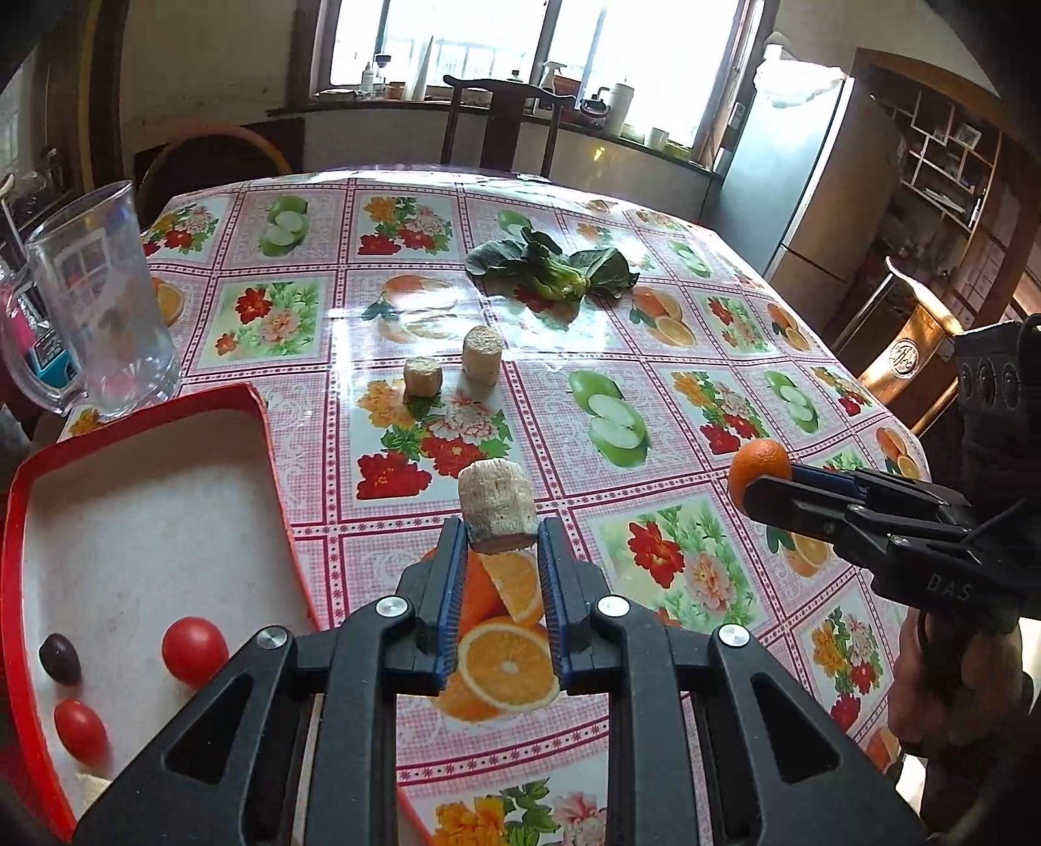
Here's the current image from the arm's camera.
Which way the orange near <760, 456> moves to reach the pale corn-cob chunk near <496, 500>, left or right in the image: left.
The answer for where the tomato near <193, 644> is vertically in the image relative to the pale corn-cob chunk is down.
Horizontal move in the image needed to bring the tomato near <193, 644> to the pale corn-cob chunk: right.
In image terms, the vertical direction the orange near <760, 456> must move to reach the tomato near <193, 644> is down.
